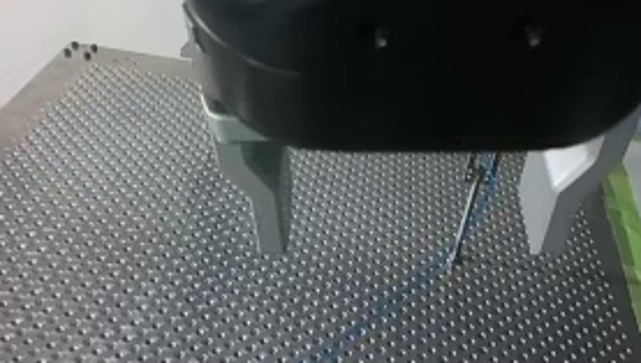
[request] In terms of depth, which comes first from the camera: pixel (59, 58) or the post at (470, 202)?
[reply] the post at (470, 202)
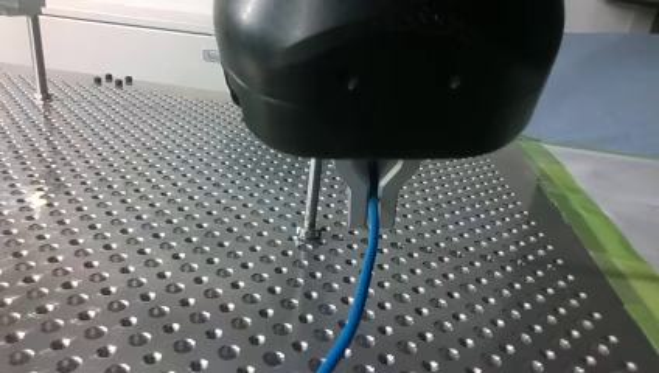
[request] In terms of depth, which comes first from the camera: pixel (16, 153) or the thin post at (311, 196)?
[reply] the thin post at (311, 196)
